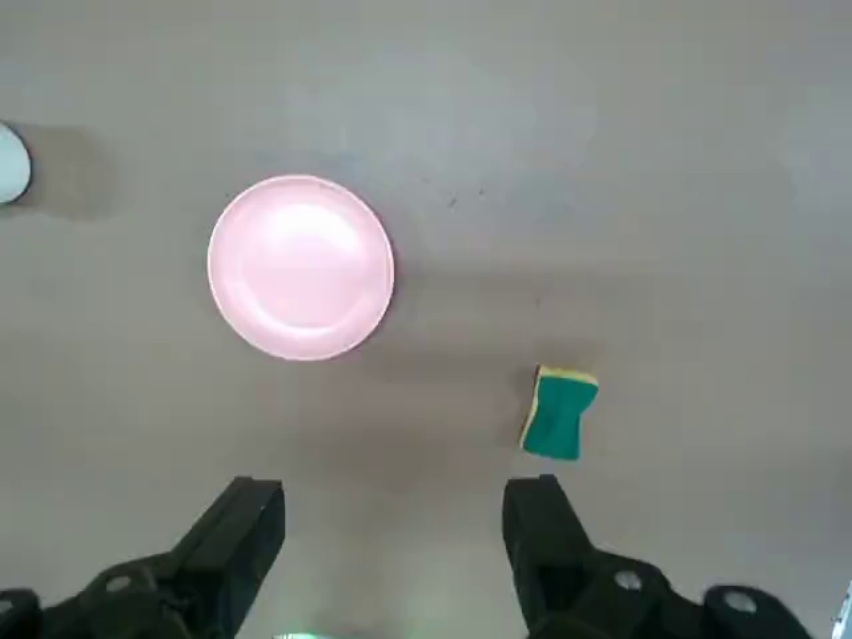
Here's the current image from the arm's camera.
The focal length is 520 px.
Query: Should I tell someone to clear more table space for the pink plate at x=301, y=266 than for the sponge?
Result: yes
Query: The sponge lands on which side, right or left, if the image is flipped side-to-side?
Result: left
Query: If the camera turned toward the sponge and badly overshot, from which edge of the view would the sponge leave, right or left?
Result: left
